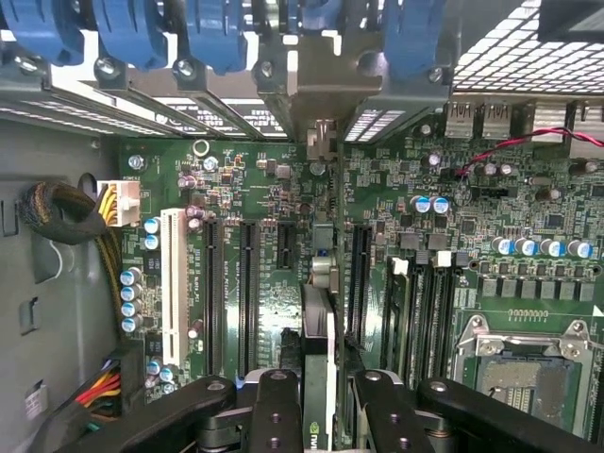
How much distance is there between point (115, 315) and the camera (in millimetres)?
218

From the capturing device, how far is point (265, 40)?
89 millimetres

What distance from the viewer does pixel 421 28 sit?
7.5cm

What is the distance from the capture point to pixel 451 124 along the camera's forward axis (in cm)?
18.0

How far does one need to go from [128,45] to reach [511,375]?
236 mm

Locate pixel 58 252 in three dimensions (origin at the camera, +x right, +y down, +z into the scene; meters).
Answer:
(-0.107, 0.010, 0.163)

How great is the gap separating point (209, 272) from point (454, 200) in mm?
140

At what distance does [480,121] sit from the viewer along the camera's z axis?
0.592 ft

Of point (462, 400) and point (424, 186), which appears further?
point (424, 186)

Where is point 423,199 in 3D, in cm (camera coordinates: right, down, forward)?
(6.3, -1.6, 19.2)

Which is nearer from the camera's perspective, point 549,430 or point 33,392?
point 549,430

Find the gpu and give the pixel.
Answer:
[317, 321]

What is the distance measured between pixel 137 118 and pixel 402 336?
0.168m

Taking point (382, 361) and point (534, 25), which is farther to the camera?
point (382, 361)

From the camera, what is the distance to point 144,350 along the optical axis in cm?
21.5

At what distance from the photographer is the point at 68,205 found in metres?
0.161

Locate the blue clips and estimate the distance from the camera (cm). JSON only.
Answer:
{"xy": [212, 38], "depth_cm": 7.8}

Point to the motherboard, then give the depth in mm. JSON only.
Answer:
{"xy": [274, 189], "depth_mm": 204}

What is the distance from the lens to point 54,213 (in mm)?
149

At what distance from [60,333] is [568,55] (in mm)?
230
